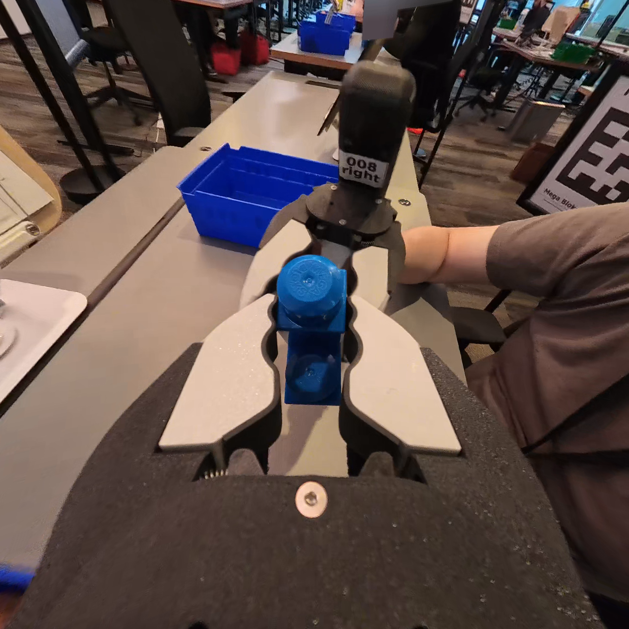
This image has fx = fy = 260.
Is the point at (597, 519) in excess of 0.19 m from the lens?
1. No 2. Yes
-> 2
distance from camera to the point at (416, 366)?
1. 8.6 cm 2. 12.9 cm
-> 1
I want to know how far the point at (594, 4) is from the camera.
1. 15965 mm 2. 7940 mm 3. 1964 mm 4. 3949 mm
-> 4
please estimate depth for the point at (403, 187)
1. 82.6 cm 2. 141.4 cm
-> 1
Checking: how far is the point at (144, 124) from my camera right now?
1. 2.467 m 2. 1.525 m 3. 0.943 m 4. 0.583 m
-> 1
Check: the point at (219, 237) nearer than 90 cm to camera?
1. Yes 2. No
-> 1
